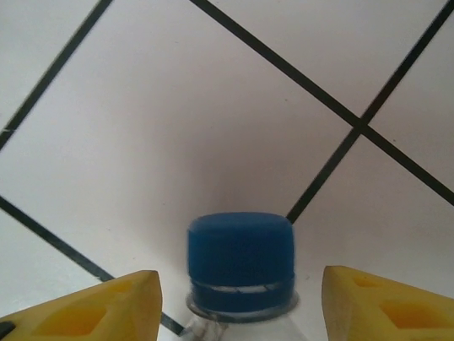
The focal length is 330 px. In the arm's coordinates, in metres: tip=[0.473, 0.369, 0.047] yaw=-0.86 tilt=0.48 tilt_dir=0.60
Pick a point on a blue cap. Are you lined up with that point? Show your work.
Blue cap: pixel (241, 251)
Where the gripper would land: (237, 273)
Offset right in the image ≈ 0.002 m
Offset up in the image ≈ 0.007 m
Image right, in the arm's axes = (cos(yaw), sin(yaw)) = (cos(-0.86), sin(-0.86)) = (0.652, -0.758)
Image up, in the arm's axes = (-sin(yaw), cos(yaw)) = (0.758, 0.652)
Move = offset right × image right + offset up × image up = 0.002 × (0.652, -0.758) + 0.007 × (0.758, 0.652) = (0.007, 0.003) m
Goal = tip + move = (0.473, 0.369) + (0.007, 0.003) = (0.480, 0.372) m
Distance to move = √(0.007² + 0.003²) = 0.008 m
Lined up (within 0.02 m)? 0.008 < 0.02, so yes
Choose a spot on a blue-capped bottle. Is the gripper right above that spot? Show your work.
Blue-capped bottle: pixel (243, 297)
Where the gripper would land: (237, 273)
Offset right in the image ≈ 0.002 m
Offset up in the image ≈ -0.008 m
Image right, in the arm's axes = (cos(yaw), sin(yaw)) = (cos(-0.86), sin(-0.86)) = (0.652, -0.758)
Image up, in the arm's axes = (-sin(yaw), cos(yaw)) = (0.758, 0.652)
Move = offset right × image right + offset up × image up = 0.002 × (0.652, -0.758) + (-0.008) × (0.758, 0.652) = (-0.005, -0.007) m
Goal = tip + move = (0.473, 0.369) + (-0.005, -0.007) = (0.468, 0.362) m
Distance to move = √((-0.005)² + (-0.007)²) = 0.009 m
Lined up (within 0.02 m)? 0.009 < 0.02, so yes
